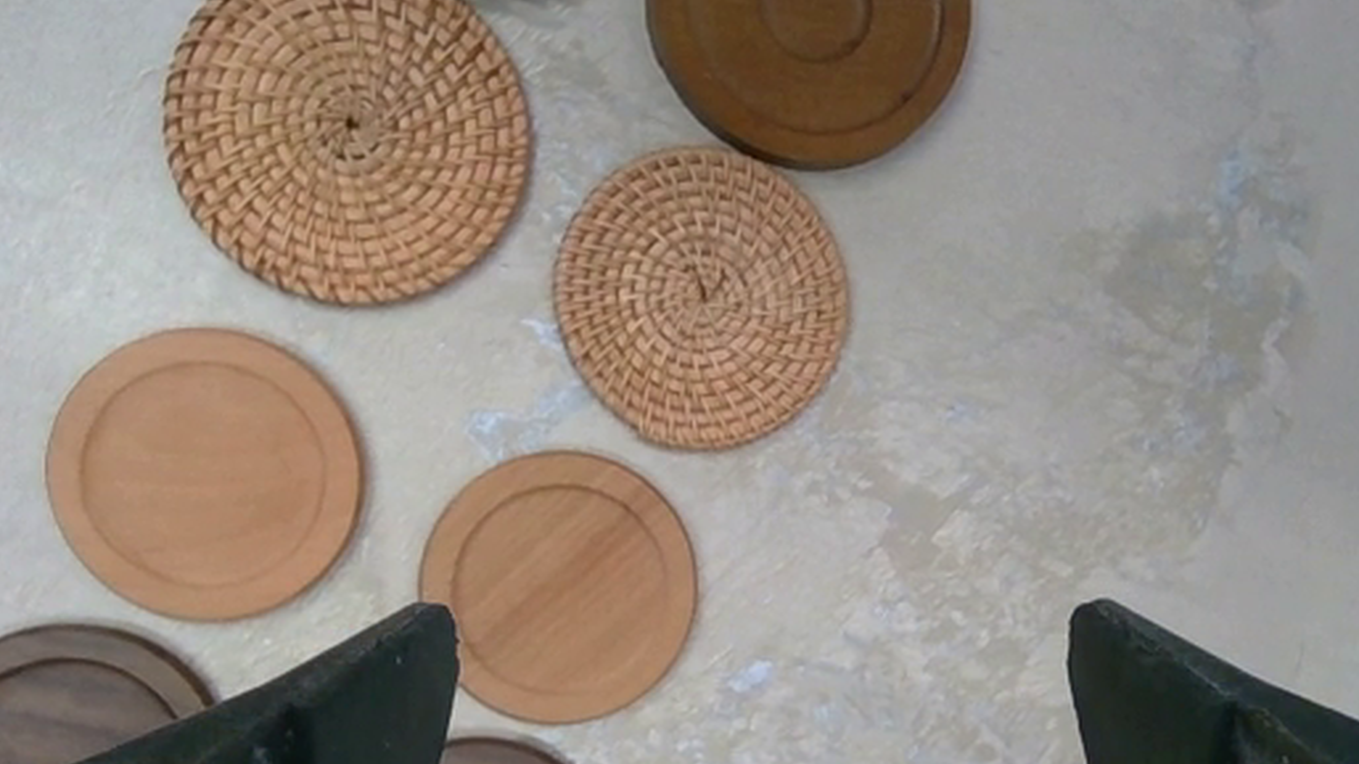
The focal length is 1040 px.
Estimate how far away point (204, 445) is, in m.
0.32
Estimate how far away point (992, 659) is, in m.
0.38
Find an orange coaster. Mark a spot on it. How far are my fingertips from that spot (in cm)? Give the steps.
Where the fingertips would meet: pixel (760, 621), depth ≈ 15.0 cm
Orange coaster: pixel (202, 456), depth ≈ 31.8 cm
Ahead = object depth − fingertip depth = 31.8 − 15.0 = 16.8 cm
Right of the fingertips ≈ -17.4 cm
Down from the fingertips ≈ -3.3 cm
Distance = √(ahead² + right² + down²) = √(16.8² + (-17.4)² + (-3.3)²) = 24.4 cm
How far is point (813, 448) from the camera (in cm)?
36.2
